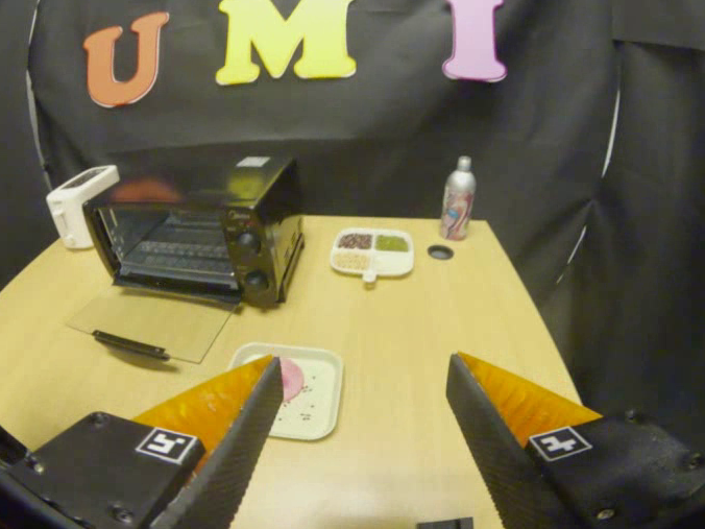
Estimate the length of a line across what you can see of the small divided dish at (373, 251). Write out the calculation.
True span ~ 15.9 cm
Edge pixels: (331, 252), (413, 258)
Span in pixels = sqrt((413 - 331)**2 + (258 - 252)**2) = 82 px
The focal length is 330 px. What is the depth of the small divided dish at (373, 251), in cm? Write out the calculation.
Depth = focal length * true span / span in pixels = 330 * 15.9 / 82 = 64.0 cm
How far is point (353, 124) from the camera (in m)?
0.734
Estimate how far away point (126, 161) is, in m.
0.752
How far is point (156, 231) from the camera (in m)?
0.598
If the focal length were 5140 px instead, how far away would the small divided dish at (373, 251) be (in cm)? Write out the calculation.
Depth = focal length * true span / span in pixels = 5140 * 15.9 / 82 = 996.7 cm
